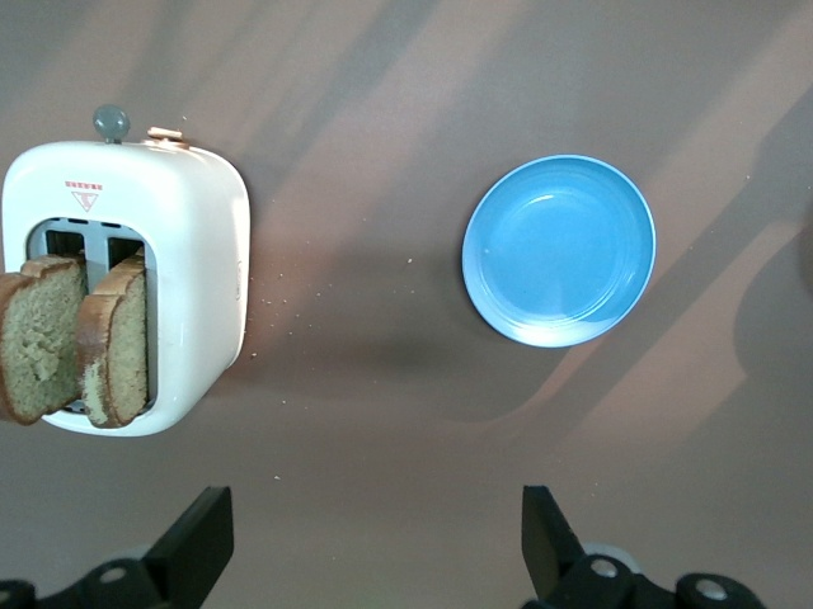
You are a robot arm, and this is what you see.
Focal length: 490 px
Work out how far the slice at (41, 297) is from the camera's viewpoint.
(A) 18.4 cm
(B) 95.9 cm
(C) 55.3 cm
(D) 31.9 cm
(D)
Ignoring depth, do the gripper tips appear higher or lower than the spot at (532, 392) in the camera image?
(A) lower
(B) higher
(A)
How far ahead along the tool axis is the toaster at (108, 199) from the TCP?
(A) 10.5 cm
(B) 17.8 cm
(B)
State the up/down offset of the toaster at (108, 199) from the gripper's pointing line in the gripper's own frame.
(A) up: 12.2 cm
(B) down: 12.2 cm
(A)
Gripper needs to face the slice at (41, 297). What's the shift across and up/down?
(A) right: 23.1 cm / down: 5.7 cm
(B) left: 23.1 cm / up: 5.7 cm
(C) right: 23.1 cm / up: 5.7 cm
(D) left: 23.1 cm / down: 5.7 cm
(B)
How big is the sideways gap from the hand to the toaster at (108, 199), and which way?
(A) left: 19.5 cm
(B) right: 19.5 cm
(A)
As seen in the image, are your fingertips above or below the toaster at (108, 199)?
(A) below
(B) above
(A)
